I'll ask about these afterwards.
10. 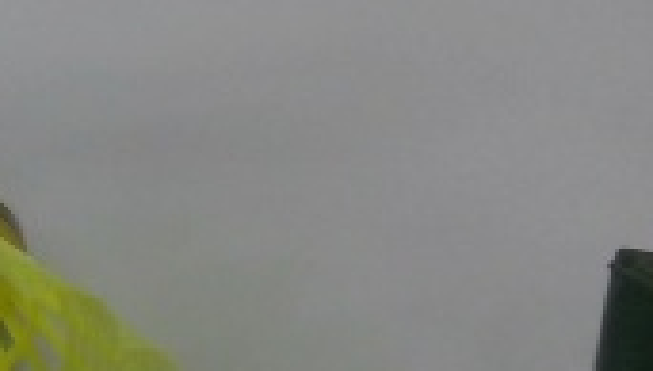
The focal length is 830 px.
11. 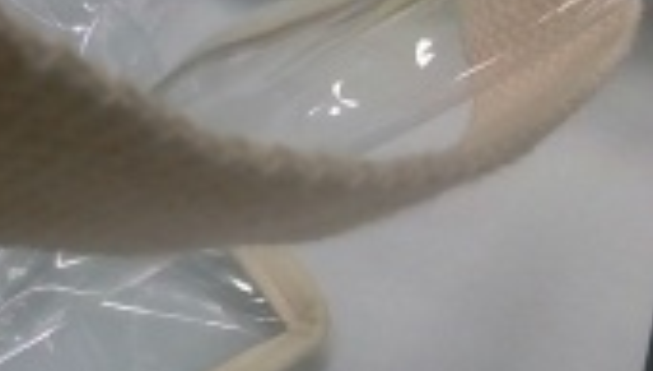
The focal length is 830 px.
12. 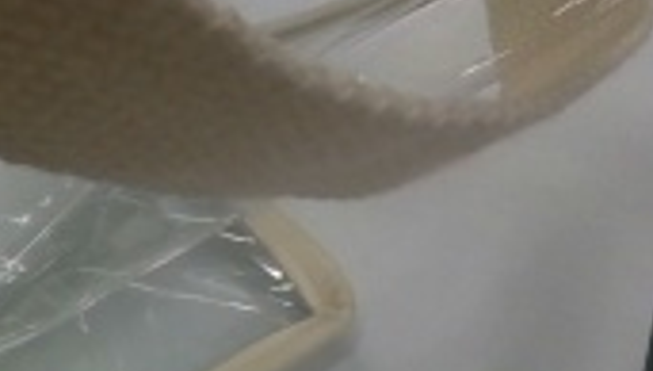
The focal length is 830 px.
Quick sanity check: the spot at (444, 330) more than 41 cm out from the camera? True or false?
False.
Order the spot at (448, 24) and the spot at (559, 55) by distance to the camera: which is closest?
The spot at (559, 55).
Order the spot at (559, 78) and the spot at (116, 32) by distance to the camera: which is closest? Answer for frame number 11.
The spot at (559, 78).
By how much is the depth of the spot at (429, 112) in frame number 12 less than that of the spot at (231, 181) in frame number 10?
11.6 cm.
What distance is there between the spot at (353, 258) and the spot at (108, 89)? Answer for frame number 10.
6.8 cm.
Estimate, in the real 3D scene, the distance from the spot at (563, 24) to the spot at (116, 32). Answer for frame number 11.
16.2 cm.
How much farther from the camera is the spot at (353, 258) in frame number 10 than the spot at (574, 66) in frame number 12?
6.3 cm.
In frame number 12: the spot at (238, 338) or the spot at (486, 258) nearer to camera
The spot at (238, 338).
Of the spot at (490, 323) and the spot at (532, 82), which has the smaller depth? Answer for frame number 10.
The spot at (490, 323).
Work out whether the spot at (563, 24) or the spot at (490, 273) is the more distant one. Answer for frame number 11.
The spot at (490, 273).
